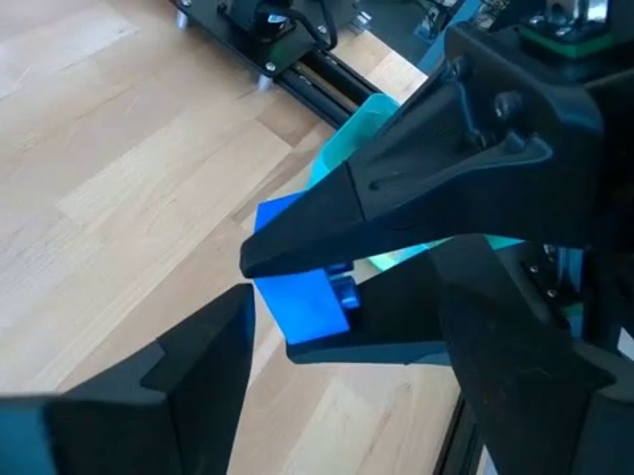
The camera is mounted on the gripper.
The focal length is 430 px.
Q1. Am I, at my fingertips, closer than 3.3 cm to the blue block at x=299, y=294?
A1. yes

